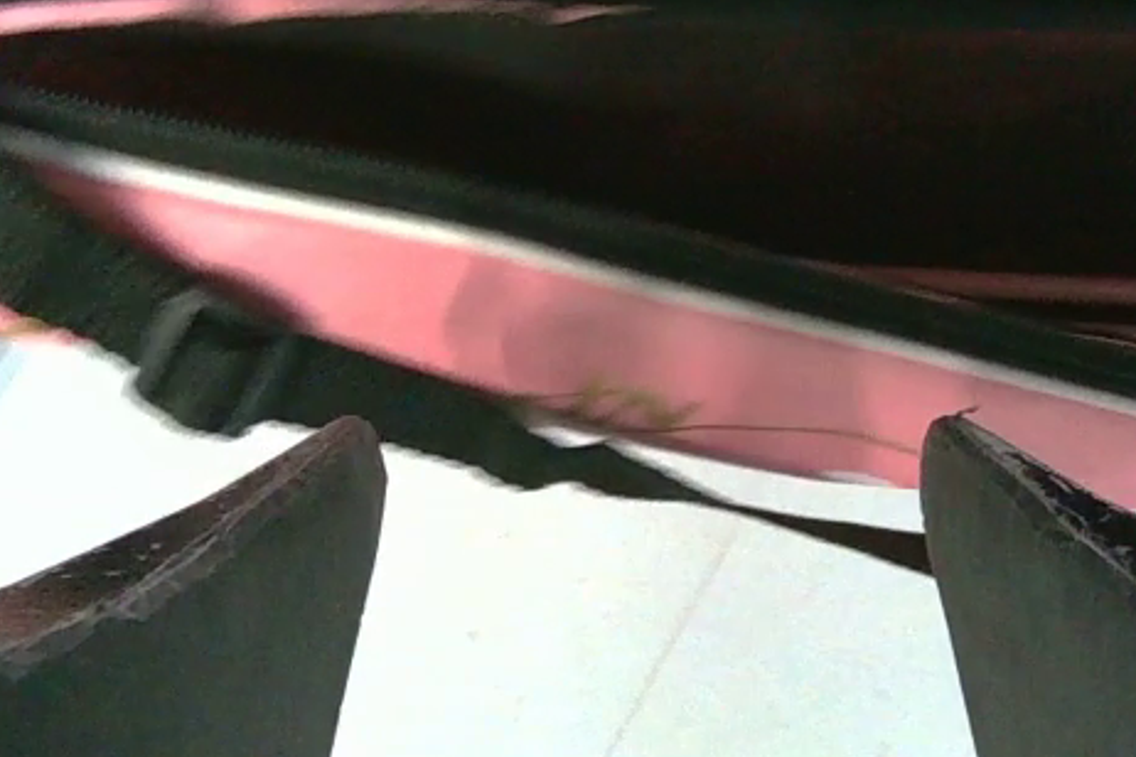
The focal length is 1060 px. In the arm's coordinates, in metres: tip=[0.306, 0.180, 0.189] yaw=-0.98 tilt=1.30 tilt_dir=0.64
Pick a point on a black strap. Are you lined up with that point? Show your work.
Black strap: at (232, 372)
Where the gripper would land if it went straight down: (761, 614)
Gap right in the image ≈ -0.064 m
Gap up in the image ≈ 0.013 m
Image right, in the arm's axes = (cos(yaw), sin(yaw)) = (cos(-0.98), sin(-0.98)) = (0.557, -0.830)
Image up, in the arm's axes = (-sin(yaw), cos(yaw)) = (0.830, 0.557)
Move = gap right * image right + gap up * image up = -0.064 * (0.557, -0.830) + 0.013 * (0.830, 0.557) = (-0.025, 0.060) m
Target = tip + move = (0.306, 0.180) + (-0.025, 0.060) = (0.281, 0.240) m
Distance to move = sqrt((-0.025)^2 + 0.060^2) = 0.065 m
Lined up (within 0.02 m)? 0.065 >= 0.02, so no
